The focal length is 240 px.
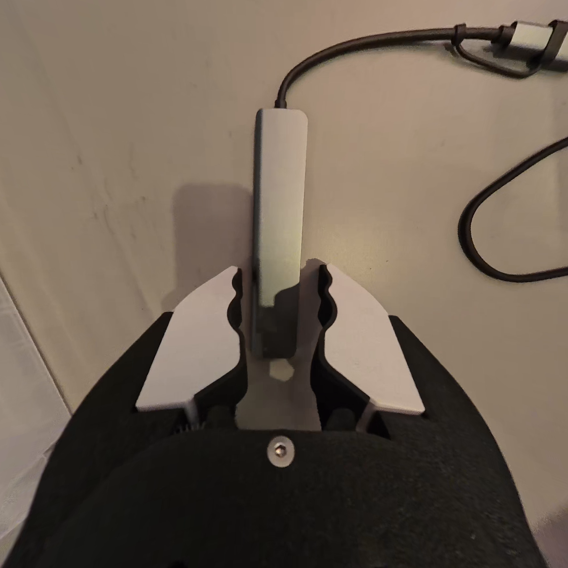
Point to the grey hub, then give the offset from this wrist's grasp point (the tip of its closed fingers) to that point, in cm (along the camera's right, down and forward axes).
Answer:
(279, 215), offset (-0.2, -3.0, -0.9)

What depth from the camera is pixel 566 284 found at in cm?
14.5

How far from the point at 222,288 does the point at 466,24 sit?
17.9cm

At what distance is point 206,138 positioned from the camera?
13.5 cm

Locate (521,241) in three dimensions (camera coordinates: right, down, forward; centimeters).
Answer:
(14.1, -2.5, 14.2)

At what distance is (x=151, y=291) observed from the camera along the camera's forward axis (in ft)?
0.489

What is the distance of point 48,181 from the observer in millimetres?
139

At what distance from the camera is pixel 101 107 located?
13.3cm

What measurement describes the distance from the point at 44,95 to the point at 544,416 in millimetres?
362

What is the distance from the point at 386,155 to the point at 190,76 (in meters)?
0.117

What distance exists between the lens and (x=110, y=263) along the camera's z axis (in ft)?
0.480

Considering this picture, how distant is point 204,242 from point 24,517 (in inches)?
6.49

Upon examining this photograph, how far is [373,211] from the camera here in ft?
0.460

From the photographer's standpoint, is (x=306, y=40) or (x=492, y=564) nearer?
(x=492, y=564)

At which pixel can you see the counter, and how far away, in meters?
[123,153], 0.136 meters

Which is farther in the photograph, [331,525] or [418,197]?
[418,197]

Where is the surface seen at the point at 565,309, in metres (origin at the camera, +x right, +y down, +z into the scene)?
(0.174, 0.016, 0.147)

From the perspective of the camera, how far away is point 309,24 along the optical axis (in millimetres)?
125
